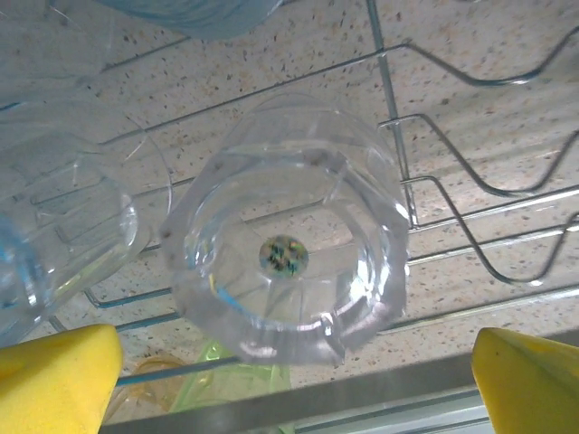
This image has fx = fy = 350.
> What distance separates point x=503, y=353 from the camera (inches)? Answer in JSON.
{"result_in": 3.1}
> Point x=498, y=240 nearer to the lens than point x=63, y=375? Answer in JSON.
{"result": false}
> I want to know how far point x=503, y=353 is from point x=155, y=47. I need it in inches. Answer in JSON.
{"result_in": 7.6}
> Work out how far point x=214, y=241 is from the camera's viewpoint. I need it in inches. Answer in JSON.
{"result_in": 3.7}
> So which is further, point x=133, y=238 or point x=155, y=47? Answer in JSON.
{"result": "point x=133, y=238"}
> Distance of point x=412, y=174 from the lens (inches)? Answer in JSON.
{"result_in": 7.8}
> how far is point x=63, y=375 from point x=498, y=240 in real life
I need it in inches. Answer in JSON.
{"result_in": 8.8}
